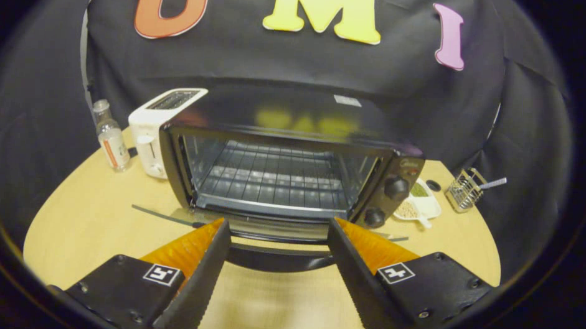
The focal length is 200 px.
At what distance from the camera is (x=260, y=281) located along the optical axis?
239 mm

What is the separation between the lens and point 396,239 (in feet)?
1.061

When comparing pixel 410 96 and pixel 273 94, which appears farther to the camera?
pixel 410 96

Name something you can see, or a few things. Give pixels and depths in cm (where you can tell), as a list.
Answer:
- small clear bottle [111,137]
- black toaster oven [305,124]: 23.7 cm
- small wire basket [464,189]
- wire rack [271,171]
- white pop-up toaster [155,128]
- round wooden table [81,224]

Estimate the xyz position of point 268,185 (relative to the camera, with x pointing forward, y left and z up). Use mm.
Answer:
(345, 42, -42)

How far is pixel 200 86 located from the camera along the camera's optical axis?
1.649ft

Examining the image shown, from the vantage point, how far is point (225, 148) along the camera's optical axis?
0.409 meters

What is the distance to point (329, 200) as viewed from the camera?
0.328 m

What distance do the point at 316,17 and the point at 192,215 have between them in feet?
2.028

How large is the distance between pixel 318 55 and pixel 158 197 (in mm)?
565

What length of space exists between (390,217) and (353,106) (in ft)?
0.876

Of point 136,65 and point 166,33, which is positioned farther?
point 136,65

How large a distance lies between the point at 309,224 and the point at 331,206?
0.158 feet

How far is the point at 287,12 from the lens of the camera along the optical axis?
0.387 meters

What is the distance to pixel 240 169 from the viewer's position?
366 millimetres

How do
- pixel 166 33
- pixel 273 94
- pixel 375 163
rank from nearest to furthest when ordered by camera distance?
pixel 375 163 < pixel 273 94 < pixel 166 33

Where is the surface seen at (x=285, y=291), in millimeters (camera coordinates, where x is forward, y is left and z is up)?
(229, 6, -212)

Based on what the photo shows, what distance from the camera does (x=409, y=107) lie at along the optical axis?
57.5 centimetres
